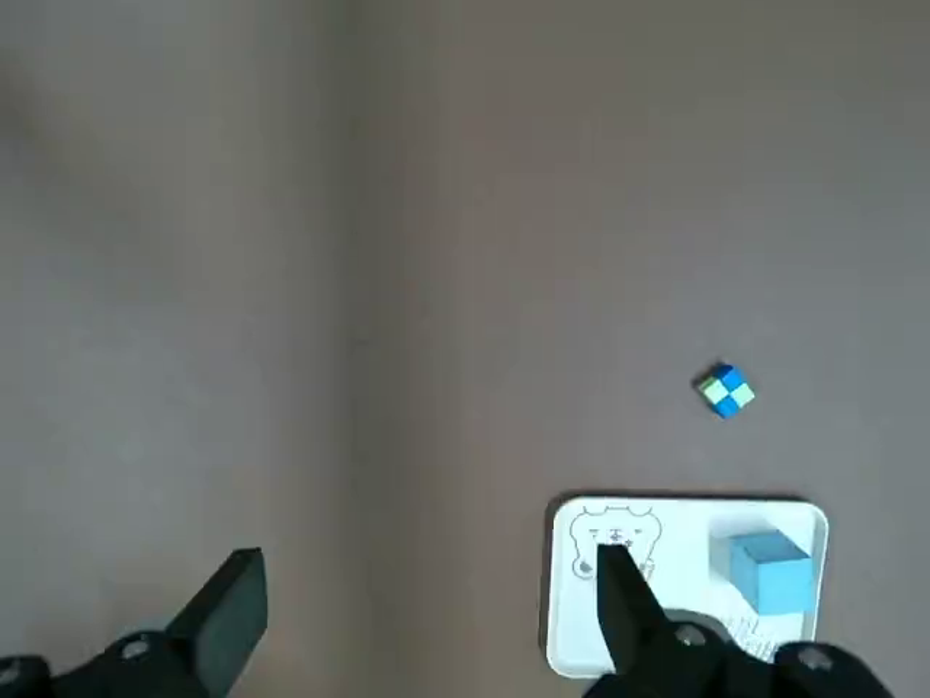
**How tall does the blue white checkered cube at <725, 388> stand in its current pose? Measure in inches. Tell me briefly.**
Its top is 0.7in up.

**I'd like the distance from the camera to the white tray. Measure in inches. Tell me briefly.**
Looks like 24.9in.

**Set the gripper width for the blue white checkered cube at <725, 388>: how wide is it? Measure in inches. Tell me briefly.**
That'd be about 1.7in.

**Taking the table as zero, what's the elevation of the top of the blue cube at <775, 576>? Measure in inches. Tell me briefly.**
It reaches 2.5in.

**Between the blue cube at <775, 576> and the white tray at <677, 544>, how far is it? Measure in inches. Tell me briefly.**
Best guess: 3.9in.

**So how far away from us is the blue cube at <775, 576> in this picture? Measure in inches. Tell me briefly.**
That's 22.5in.

